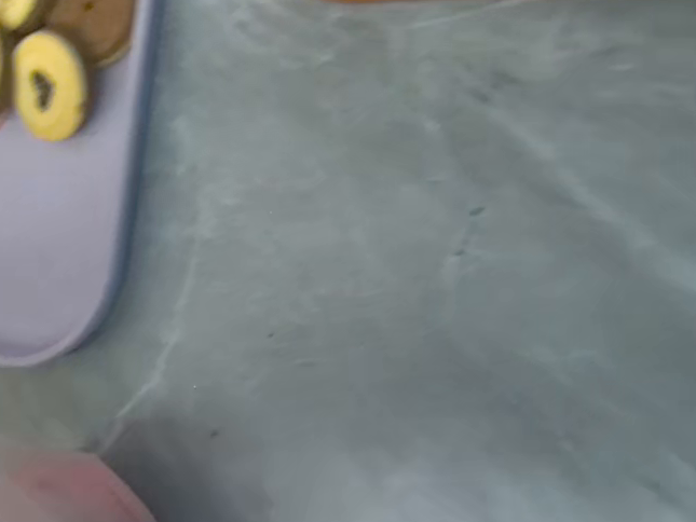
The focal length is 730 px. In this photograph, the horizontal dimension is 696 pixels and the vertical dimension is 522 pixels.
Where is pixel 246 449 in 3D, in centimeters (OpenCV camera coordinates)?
(-2.9, 5.0, 20.5)

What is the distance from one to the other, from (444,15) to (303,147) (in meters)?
0.045

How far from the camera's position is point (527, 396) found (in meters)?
0.194

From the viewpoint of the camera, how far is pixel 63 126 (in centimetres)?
21.3

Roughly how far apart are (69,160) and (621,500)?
0.565 feet

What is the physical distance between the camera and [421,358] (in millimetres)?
199

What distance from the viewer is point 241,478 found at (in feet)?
0.671

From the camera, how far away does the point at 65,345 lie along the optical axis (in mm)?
212

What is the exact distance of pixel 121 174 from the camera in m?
0.215

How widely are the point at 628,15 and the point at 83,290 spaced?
0.155 meters

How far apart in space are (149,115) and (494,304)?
0.110 m

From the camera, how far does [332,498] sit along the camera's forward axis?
0.199m

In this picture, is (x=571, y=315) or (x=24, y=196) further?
(x=24, y=196)

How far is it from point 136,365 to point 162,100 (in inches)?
3.00

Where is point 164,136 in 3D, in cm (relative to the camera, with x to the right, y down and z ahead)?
(-5.6, -3.6, 22.0)

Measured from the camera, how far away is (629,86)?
0.198 meters

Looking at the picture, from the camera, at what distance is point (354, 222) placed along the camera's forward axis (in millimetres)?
206

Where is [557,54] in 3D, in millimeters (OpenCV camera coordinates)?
(45, -45, 202)

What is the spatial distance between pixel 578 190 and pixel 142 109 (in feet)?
0.387
